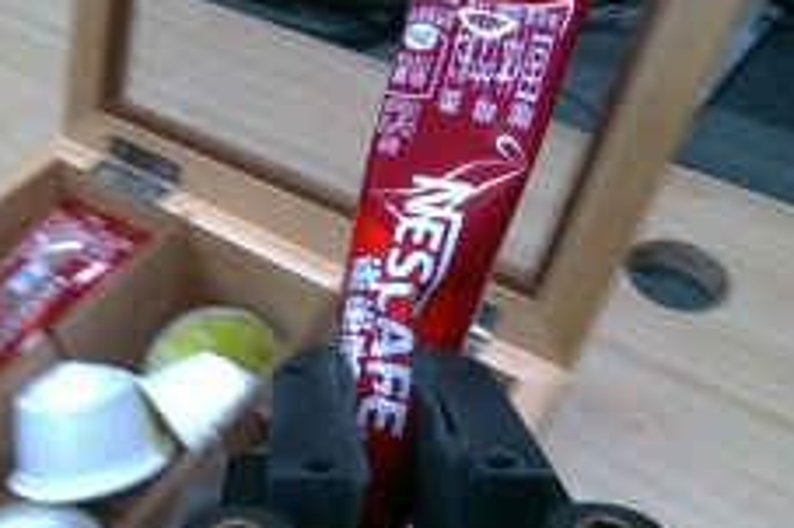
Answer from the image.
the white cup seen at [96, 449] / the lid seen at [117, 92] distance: 15.6cm
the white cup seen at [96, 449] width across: 4.5cm
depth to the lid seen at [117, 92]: 30.8cm
